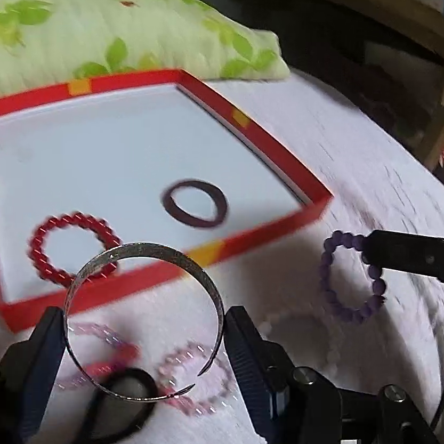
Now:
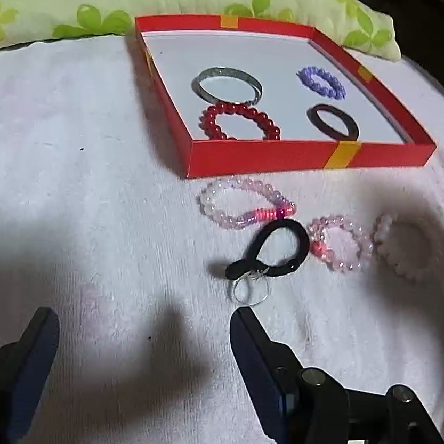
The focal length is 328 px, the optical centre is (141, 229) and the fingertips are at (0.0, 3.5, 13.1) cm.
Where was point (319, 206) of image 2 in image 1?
[173, 332]
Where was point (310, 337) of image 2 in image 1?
out of view
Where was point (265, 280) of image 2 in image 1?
out of view
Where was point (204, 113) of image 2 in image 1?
[33, 235]
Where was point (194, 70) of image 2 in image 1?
[31, 167]
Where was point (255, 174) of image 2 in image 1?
[91, 310]
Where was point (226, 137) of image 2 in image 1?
[53, 272]
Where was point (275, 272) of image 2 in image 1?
[117, 438]
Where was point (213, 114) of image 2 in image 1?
[41, 237]
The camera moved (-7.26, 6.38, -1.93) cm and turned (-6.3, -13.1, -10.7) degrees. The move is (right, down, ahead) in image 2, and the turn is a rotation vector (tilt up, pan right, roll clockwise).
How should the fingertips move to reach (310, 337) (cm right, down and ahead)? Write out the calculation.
In image 1: out of view, so can't triangulate
Depth ≈ 15.4 cm
Right of the camera ≈ 9.1 cm
Down from the camera ≈ 5.9 cm
Offset = (right, down, depth) − fingertips = (9.1, 5.9, 15.4) − (0.0, 3.5, 13.1) = (9.1, 2.4, 2.3) cm
Between the fingers? no
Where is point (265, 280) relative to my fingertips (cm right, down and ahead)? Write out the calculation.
In image 1: out of view, so can't triangulate
Depth ≈ 17.4 cm
Right of the camera ≈ 7.0 cm
Down from the camera ≈ 2.9 cm
Offset = (right, down, depth) − fingertips = (7.0, 2.9, 17.4) − (0.0, 3.5, 13.1) = (7.0, -0.6, 4.3) cm
Between the fingers? no
